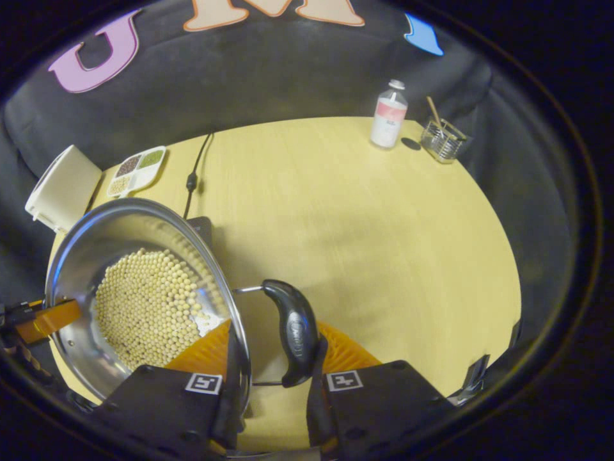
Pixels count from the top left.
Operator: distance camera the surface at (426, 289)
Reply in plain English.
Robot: 267 mm.
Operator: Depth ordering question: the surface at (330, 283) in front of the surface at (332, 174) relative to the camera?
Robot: yes
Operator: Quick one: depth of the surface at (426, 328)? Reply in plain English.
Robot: The camera is 232 mm from the surface at (426, 328).
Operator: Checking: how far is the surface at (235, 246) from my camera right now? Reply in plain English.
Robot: Close to 282 mm.
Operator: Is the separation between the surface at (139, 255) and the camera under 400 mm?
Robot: yes
